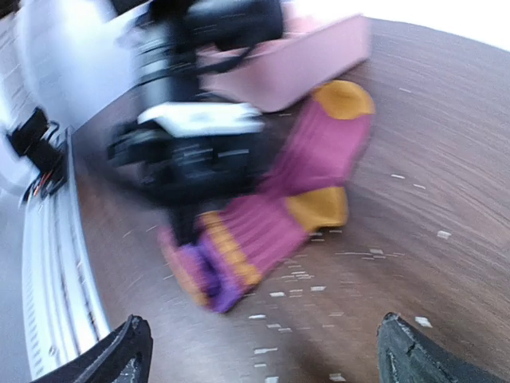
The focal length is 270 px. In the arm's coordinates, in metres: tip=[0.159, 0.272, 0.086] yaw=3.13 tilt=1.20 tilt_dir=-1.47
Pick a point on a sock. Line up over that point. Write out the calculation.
Sock: pixel (259, 230)
Where the gripper would land: (296, 359)
Offset right in the picture ≈ -0.021 m
Offset up in the picture ≈ 0.101 m
Picture right, in the arm's axes = (cos(yaw), sin(yaw)) = (cos(3.13), sin(3.13)) = (-1.000, 0.012)
Picture up, in the arm's axes = (-sin(yaw), cos(yaw)) = (-0.012, -1.000)
Move = offset right × picture right + offset up × picture up = -0.021 × (-1.000, 0.012) + 0.101 × (-0.012, -1.000) = (0.020, -0.101) m
Goal = tip + move = (0.159, 0.272) + (0.020, -0.101) = (0.179, 0.171) m
Distance to move = √(0.020² + (-0.101)²) = 0.103 m
Already lined up (within 0.02 m)? 0.103 ≥ 0.02, so no
